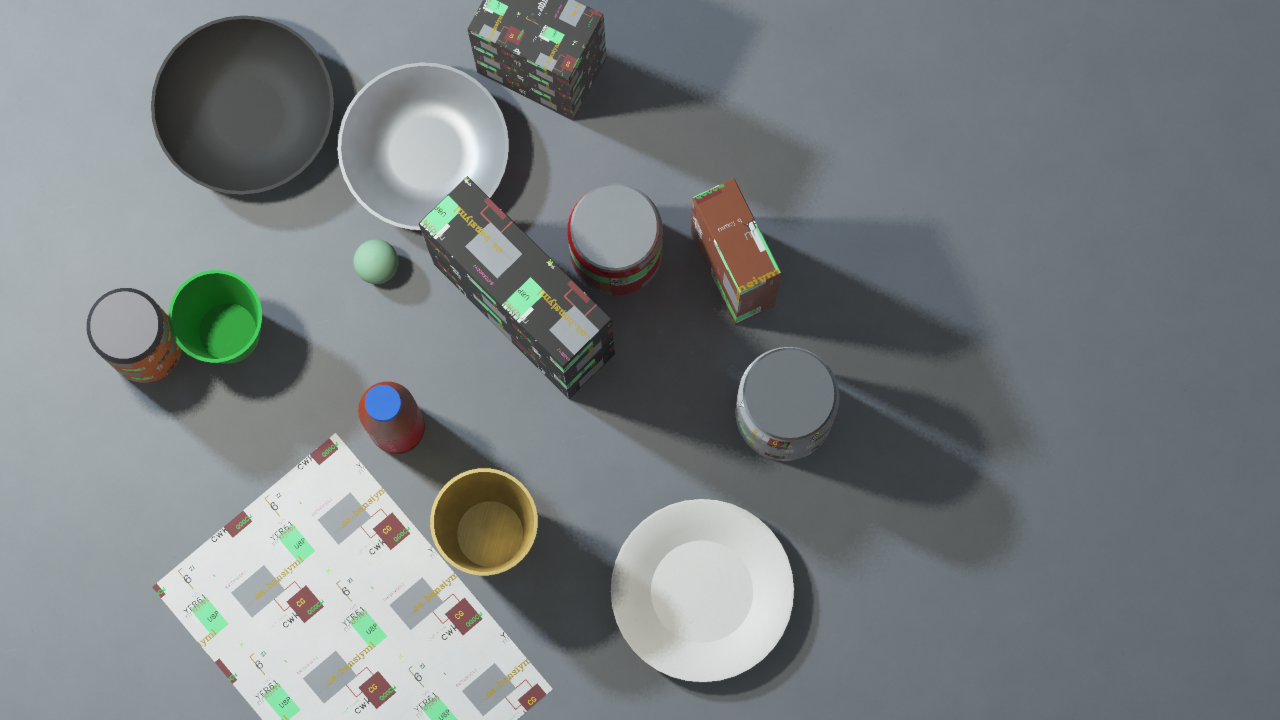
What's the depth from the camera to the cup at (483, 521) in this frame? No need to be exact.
3.0 meters
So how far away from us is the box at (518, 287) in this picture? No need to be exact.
2.8 meters
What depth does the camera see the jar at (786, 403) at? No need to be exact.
2.8 meters
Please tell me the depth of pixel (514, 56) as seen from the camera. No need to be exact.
2.9 meters
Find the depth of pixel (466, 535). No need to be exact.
3.0 meters
